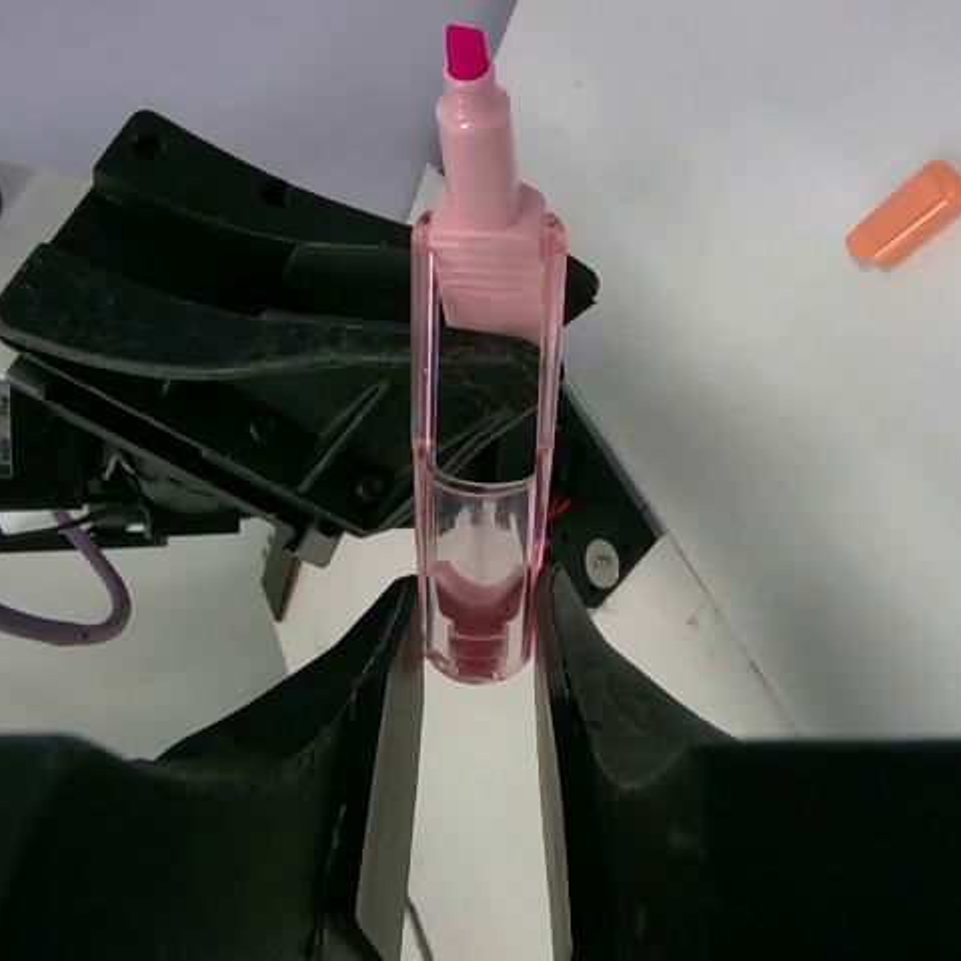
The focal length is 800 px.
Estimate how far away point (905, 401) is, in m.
0.327
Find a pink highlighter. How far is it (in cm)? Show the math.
Position in the image: (491, 251)
Opposite edges: (489, 59), (489, 681)
Span in the image = 681 - 59 = 622 px
True span ≈ 10.2 cm
Distance = focal length * true span / span in the image = 800 * 10.2 / 622 = 13.1 cm
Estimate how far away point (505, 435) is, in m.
0.139
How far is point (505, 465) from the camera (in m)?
0.140
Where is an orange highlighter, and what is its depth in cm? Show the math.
Position in the image: (931, 199)
Opposite edges: (890, 196), (926, 238)
Span in the image = sqrt((926 - 890)^2 + (238 - 196)^2) = 55 px
True span ≈ 2.2 cm
Distance = focal length * true span / span in the image = 800 * 2.2 / 55 = 32.0 cm
